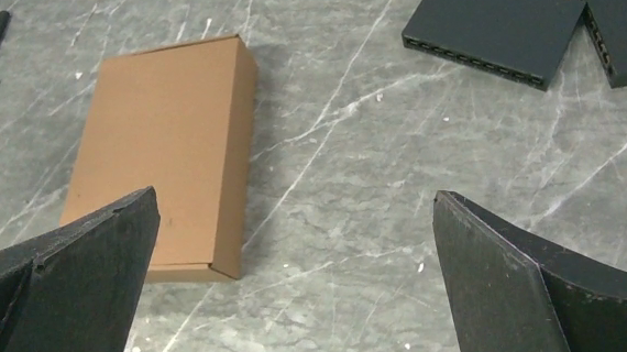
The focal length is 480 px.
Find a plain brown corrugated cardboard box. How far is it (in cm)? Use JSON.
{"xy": [167, 131], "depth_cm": 50.3}
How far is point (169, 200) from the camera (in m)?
0.465
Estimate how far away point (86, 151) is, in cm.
52.4
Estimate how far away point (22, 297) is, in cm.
7.9
